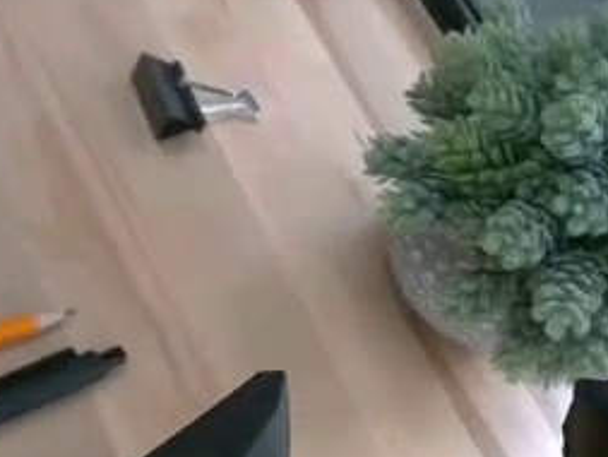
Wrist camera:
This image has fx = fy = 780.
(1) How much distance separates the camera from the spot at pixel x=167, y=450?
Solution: 8.0cm
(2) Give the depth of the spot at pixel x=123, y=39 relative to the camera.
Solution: 34.2cm
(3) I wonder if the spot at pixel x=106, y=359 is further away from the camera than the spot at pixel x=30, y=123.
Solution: no
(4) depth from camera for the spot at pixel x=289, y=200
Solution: 33.5cm
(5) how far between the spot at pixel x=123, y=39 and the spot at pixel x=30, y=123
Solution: 6.7cm
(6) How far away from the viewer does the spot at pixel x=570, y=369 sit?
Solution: 25.6cm
